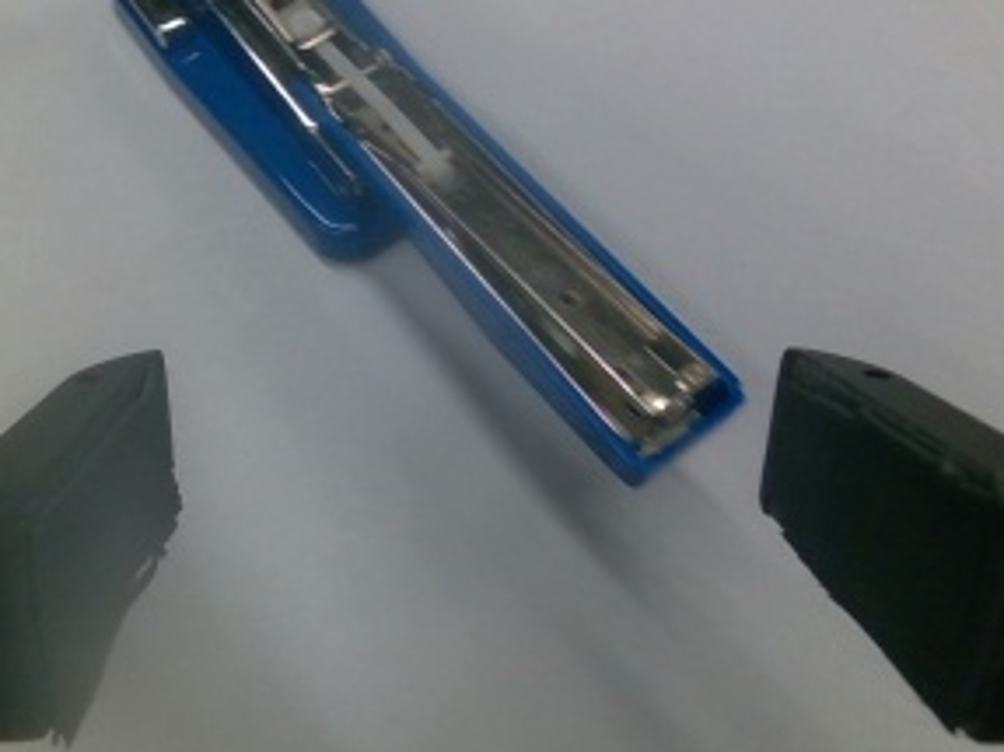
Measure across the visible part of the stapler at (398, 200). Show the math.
True span ≈ 4.4 cm
Edge pixels: (341, 256), (478, 125)
Apparent span = √((478 - 341)² + (256 - 125)²) = 190 px
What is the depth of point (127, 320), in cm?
18.2
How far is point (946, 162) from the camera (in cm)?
18.1
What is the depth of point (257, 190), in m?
0.20
